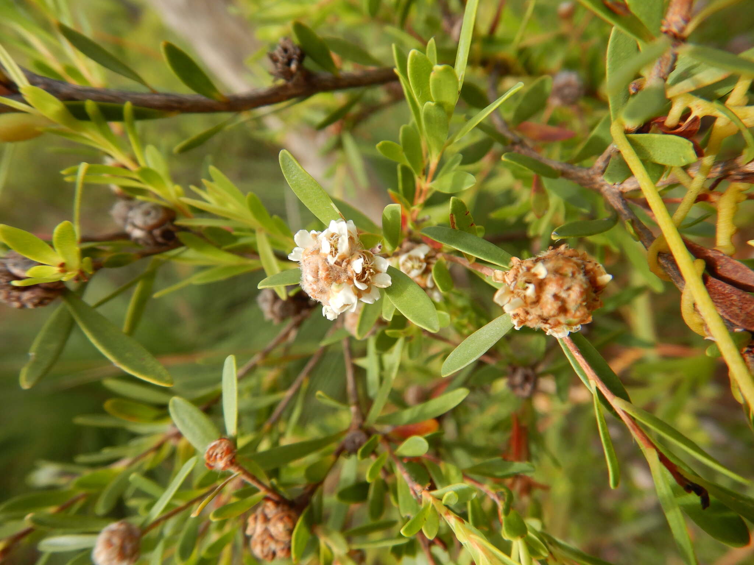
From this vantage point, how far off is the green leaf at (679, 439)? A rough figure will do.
5 centimeters
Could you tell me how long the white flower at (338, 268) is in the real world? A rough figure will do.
1 centimeter
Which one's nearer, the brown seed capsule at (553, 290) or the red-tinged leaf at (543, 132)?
the brown seed capsule
